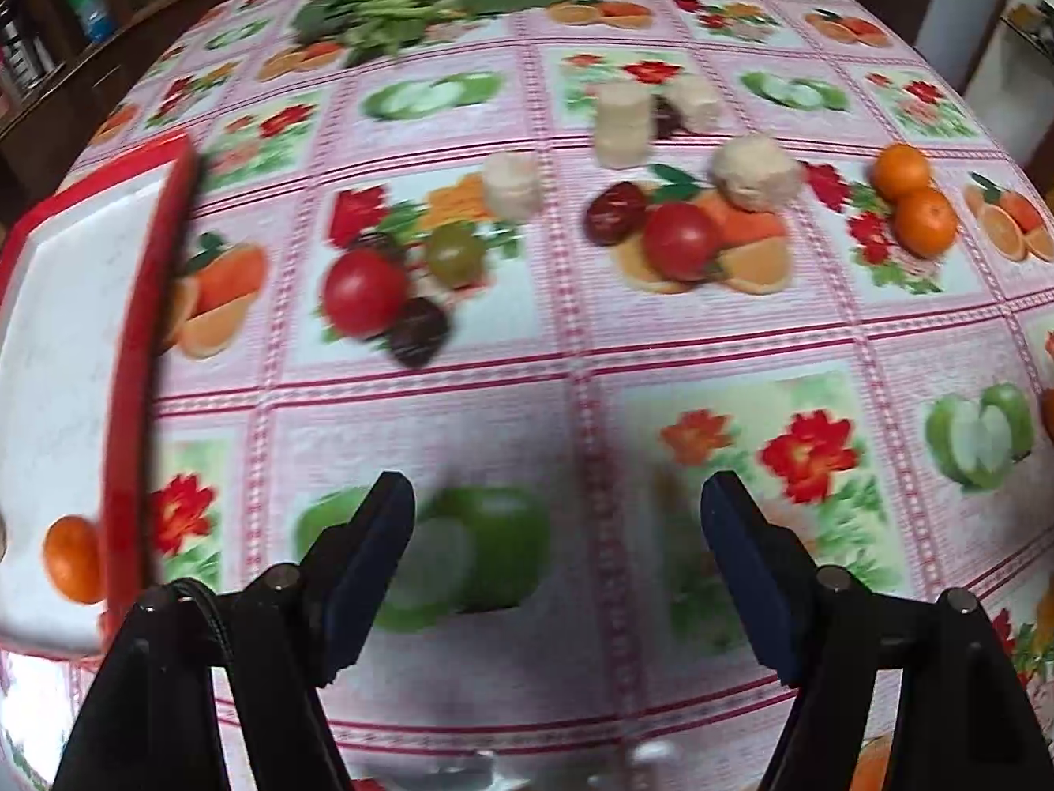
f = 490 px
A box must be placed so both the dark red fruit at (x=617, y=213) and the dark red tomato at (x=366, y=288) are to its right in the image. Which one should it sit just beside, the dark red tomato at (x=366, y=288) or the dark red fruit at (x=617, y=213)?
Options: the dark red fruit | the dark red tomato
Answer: the dark red tomato
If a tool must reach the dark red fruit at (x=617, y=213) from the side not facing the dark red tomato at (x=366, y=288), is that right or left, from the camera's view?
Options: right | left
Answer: right
